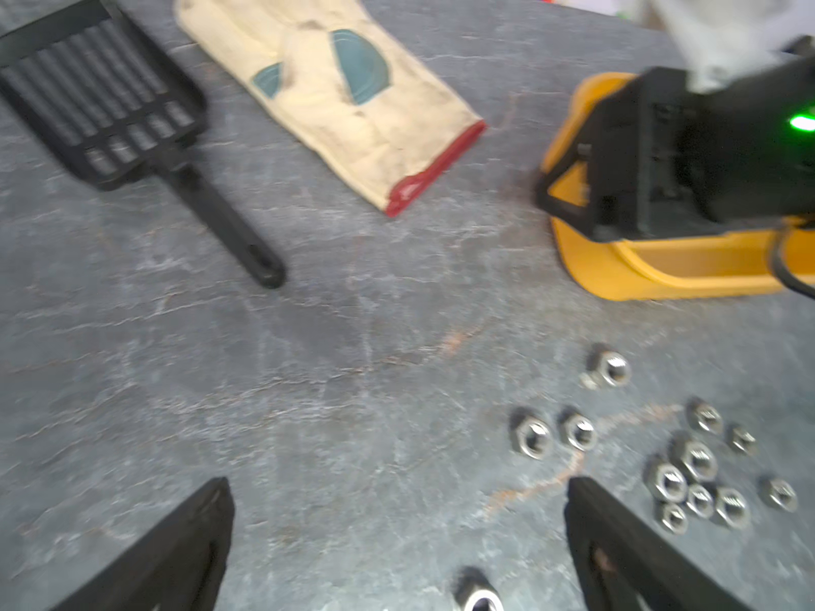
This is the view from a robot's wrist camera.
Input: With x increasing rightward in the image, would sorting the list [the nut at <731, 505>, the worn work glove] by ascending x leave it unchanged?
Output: No
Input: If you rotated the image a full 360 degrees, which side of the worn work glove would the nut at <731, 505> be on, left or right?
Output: Right
